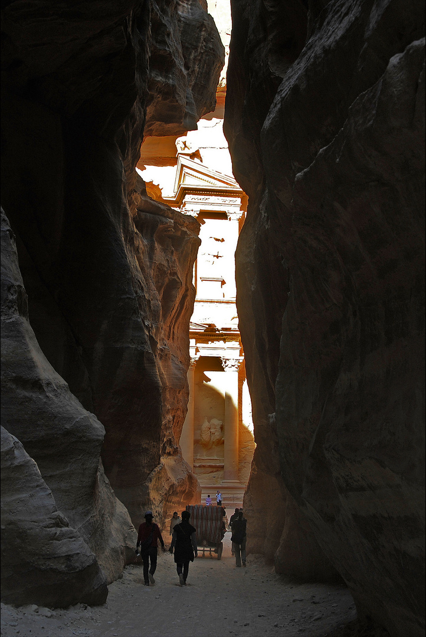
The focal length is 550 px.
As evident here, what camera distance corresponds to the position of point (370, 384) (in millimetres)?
5500

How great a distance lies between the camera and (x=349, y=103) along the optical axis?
555 cm

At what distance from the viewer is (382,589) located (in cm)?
588

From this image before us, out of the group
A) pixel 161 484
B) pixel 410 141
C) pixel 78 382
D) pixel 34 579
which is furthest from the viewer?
pixel 161 484

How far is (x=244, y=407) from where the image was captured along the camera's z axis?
31.0 meters

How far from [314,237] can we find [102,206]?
683 cm

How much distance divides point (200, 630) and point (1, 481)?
3.48 m

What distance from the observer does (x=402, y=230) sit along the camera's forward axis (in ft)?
16.2

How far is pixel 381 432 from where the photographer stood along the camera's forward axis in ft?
16.9

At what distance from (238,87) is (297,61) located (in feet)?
21.1

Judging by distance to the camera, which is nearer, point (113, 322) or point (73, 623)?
point (73, 623)

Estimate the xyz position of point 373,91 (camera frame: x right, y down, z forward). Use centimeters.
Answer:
(135, -190, 459)

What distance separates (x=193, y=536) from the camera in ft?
35.4

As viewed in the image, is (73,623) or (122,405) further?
(122,405)

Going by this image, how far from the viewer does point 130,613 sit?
7.78m

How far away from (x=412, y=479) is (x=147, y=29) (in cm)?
1128

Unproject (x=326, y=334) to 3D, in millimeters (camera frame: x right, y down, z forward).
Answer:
(1434, 205, 6922)

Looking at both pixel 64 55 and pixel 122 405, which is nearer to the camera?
pixel 64 55

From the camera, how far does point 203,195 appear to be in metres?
31.4

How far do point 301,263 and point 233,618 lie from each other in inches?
211

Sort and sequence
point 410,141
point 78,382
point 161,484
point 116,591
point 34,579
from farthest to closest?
point 161,484, point 78,382, point 116,591, point 34,579, point 410,141

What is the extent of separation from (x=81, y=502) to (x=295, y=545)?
4922mm

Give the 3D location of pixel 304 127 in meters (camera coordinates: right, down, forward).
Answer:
(1.06, -2.21, 6.32)
